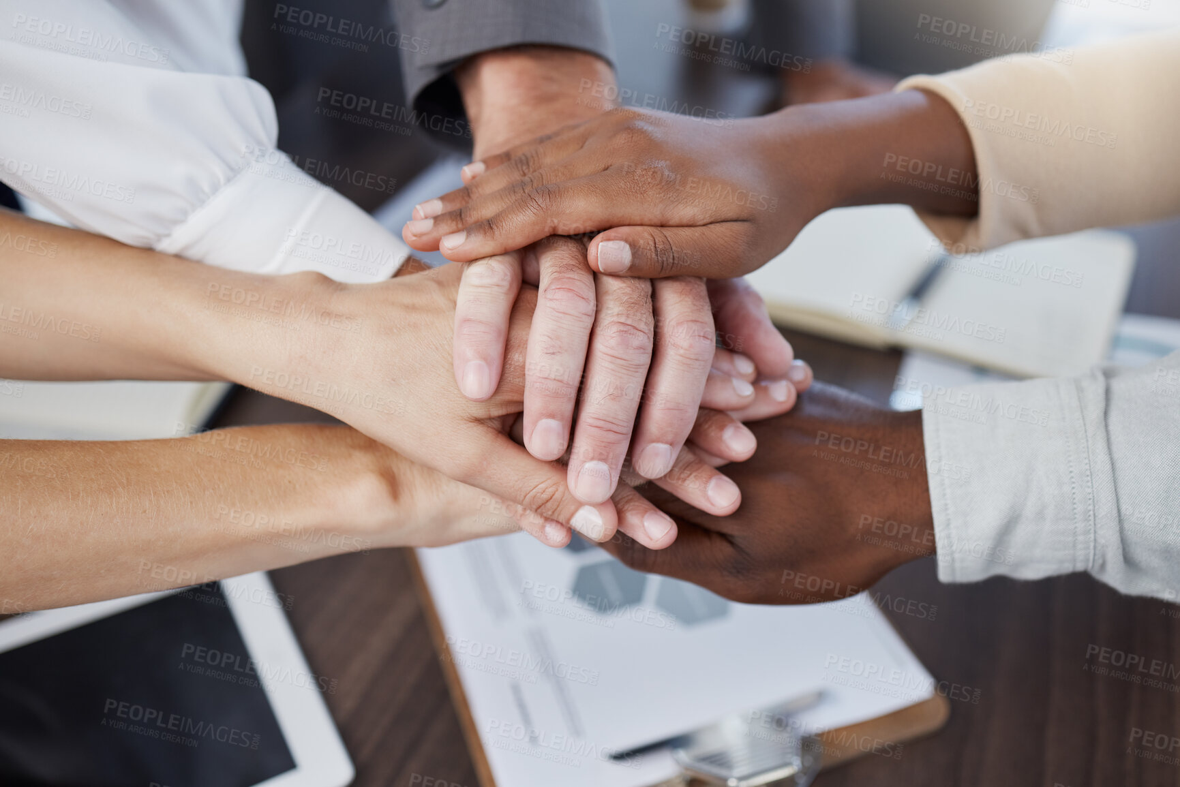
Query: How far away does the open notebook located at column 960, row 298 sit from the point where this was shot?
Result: Around 62.6 cm.
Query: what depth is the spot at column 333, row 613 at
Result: Around 48.3 cm.
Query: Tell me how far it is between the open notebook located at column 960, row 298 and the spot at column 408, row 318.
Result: Around 36.2 cm.
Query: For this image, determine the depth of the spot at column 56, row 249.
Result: Around 47.8 cm.
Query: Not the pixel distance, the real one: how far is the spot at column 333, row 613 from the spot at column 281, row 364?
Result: Around 12.5 cm.
